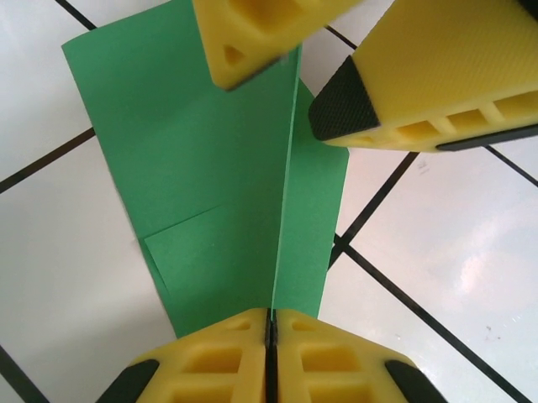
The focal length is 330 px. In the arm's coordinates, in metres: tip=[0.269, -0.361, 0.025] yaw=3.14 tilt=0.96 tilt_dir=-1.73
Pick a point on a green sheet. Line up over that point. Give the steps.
Green sheet: at (197, 153)
Going straight down, the gripper lands at: (260, 332)
Error right in the image ≈ -0.027 m
Error up in the image ≈ 0.066 m
Image right, in the arm's axes = (cos(yaw), sin(yaw)) = (cos(3.14), sin(3.14)) = (-1.000, 0.002)
Image up, in the arm's axes = (-sin(yaw), cos(yaw)) = (-0.002, -1.000)
Move = error right × image right + error up × image up = -0.027 × (-1.000, 0.002) + 0.066 × (-0.002, -1.000) = (0.027, -0.066) m
New position = tip + move = (0.269, -0.361) + (0.027, -0.066) = (0.296, -0.427) m
Length of the move = √(0.027² + (-0.066)²) = 0.071 m
Lined up to begin with (within 0.02 m)? 0.071 ≥ 0.02, so no
